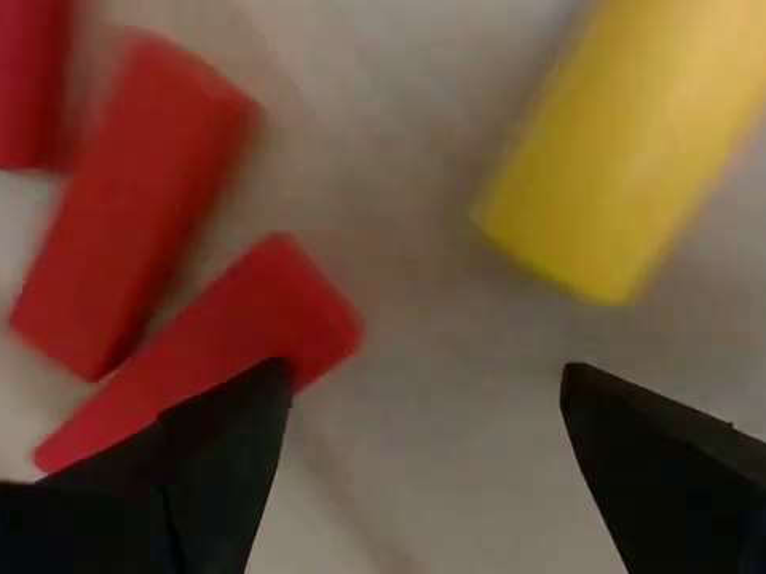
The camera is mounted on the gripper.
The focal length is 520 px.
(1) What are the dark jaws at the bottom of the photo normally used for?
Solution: They are used for gripping and picking things up.
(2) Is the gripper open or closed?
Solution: The gripper is open, with a wide gap between its two jaws.
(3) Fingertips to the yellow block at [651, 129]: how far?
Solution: 6.2 centimeters.
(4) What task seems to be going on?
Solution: Picking up or sorting coloured blocks
